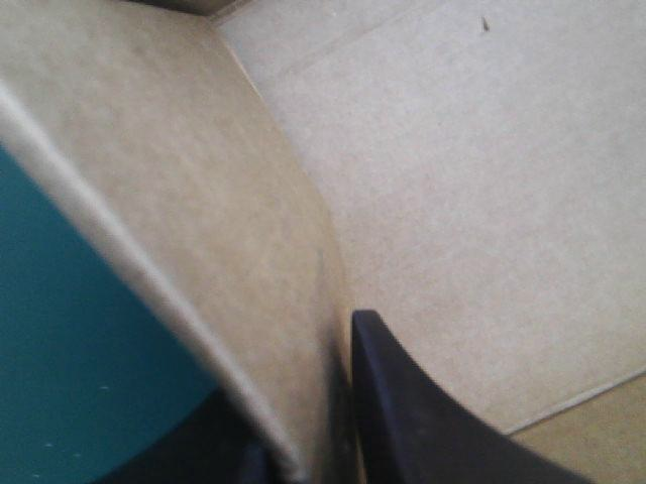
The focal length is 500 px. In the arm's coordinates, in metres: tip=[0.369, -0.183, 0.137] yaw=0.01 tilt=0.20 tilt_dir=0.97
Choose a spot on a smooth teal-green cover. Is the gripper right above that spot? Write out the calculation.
Smooth teal-green cover: at (97, 380)
Spot straight below the gripper: (325, 348)
Gap right in the picture ≈ -0.070 m
Gap up in the picture ≈ -0.030 m
Picture right, in the arm's axes = (cos(yaw), sin(yaw)) = (cos(0.01), sin(0.01)) = (1.000, 0.010)
Picture up, in the arm's axes = (-sin(yaw), cos(yaw)) = (-0.010, 1.000)
Move = gap right × picture right + gap up × picture up = -0.070 × (1.000, 0.010) + (-0.030) × (-0.010, 1.000) = (-0.070, -0.031) m
Goal = tip + move = (0.369, -0.183) + (-0.070, -0.031) = (0.299, -0.214) m
Distance to move = √((-0.070)² + (-0.031)²) = 0.077 m
Lined up (within 0.02 m)? 0.077 ≥ 0.02, so no
